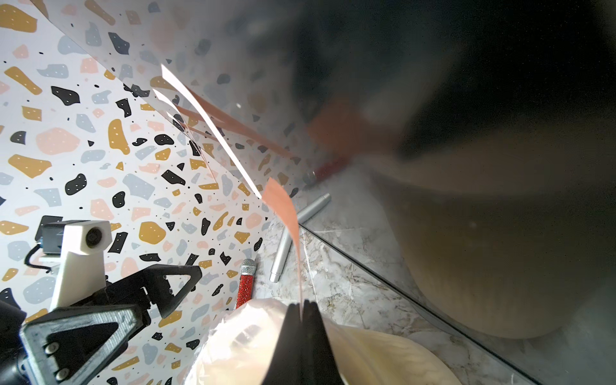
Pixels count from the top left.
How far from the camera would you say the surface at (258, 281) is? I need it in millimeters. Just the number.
668

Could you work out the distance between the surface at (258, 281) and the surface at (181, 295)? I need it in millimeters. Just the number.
409

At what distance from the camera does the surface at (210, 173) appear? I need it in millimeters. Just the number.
657

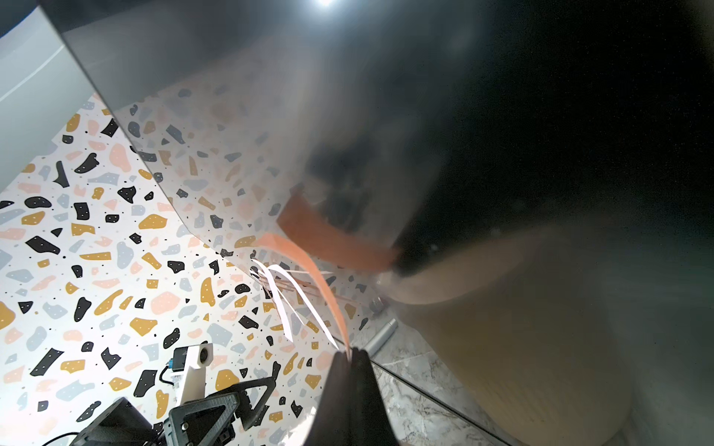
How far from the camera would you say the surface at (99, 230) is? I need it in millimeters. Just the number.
632

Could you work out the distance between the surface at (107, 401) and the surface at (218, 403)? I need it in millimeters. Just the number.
511

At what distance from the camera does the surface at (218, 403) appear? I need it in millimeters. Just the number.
316

